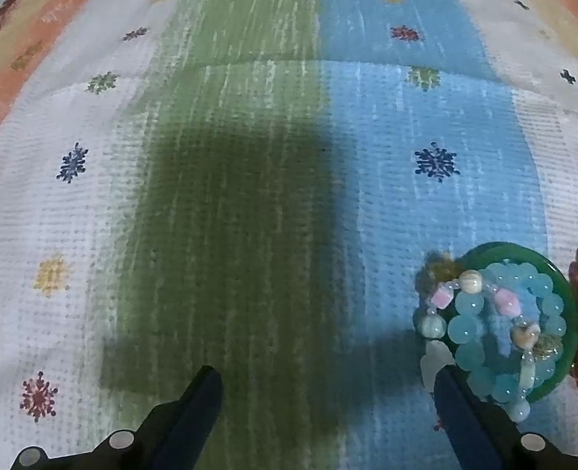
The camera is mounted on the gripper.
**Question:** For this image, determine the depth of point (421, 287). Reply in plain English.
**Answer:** The distance from the camera to point (421, 287) is 0.136m.

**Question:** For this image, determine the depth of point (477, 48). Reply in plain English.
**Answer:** The distance from the camera to point (477, 48) is 0.197m.

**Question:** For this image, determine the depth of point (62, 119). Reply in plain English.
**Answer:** The distance from the camera to point (62, 119) is 0.174m.

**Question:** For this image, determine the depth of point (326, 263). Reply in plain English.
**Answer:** The distance from the camera to point (326, 263) is 0.139m.

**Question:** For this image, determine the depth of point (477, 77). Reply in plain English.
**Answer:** The distance from the camera to point (477, 77) is 0.184m.

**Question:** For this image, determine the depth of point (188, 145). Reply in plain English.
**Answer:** The distance from the camera to point (188, 145) is 0.161m.

